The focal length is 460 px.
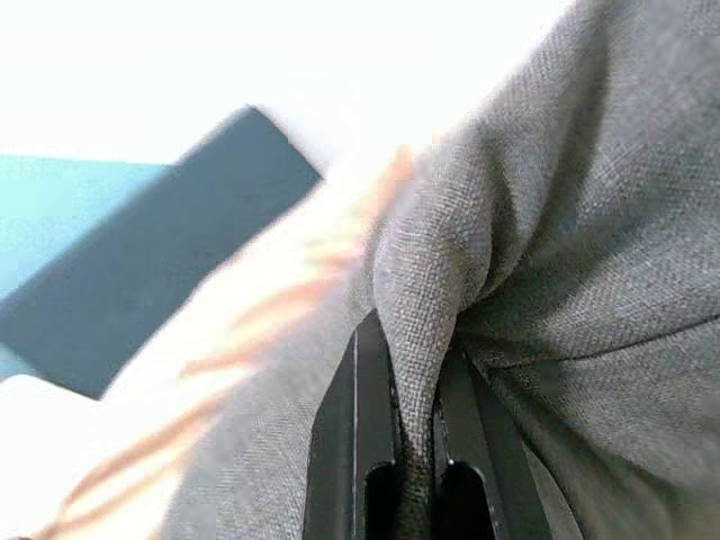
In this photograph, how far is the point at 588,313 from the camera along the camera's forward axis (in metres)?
0.09

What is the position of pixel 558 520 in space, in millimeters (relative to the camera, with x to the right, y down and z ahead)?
(39, 51, 90)

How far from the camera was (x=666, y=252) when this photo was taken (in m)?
0.08

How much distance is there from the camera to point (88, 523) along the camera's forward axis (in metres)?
0.33

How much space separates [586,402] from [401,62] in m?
0.83

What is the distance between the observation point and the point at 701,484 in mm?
96

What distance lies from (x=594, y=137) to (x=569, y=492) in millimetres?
72

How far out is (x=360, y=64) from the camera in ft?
2.83

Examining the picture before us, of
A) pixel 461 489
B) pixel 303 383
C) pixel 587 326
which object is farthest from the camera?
pixel 303 383

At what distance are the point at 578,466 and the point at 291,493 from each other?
6.1 centimetres

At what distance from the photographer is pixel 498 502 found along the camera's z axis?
2.42 inches

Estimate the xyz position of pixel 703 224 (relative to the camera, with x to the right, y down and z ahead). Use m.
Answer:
(0.056, -0.007, 0.074)

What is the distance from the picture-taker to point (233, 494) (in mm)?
111

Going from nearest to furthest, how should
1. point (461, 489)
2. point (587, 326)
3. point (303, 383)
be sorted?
point (461, 489), point (587, 326), point (303, 383)

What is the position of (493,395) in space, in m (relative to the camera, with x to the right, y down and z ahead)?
(0.022, 0.022, 0.076)

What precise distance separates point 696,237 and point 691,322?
1.5cm

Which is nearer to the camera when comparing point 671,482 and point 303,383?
point 671,482

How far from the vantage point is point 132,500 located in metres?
0.34

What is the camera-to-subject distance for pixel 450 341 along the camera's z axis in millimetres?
86

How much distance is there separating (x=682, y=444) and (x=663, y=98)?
68 millimetres

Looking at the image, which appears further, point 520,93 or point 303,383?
point 303,383
